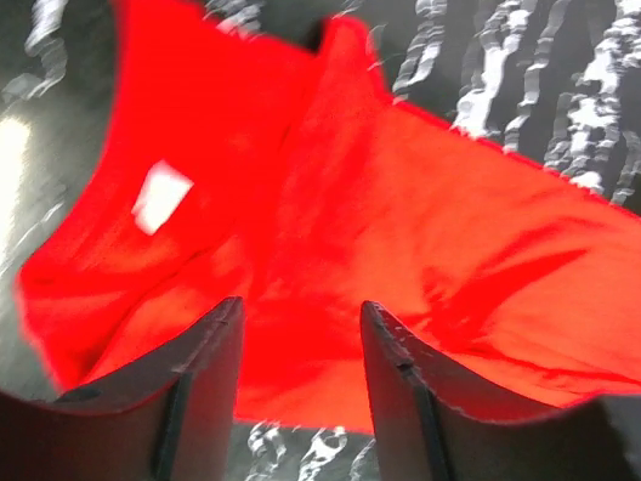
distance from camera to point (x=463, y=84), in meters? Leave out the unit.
0.310
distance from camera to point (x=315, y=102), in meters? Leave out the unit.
0.257
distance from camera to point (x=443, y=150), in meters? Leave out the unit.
0.310
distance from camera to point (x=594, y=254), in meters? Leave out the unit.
0.389
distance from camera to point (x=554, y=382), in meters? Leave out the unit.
0.418
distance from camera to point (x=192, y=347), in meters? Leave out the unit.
0.096
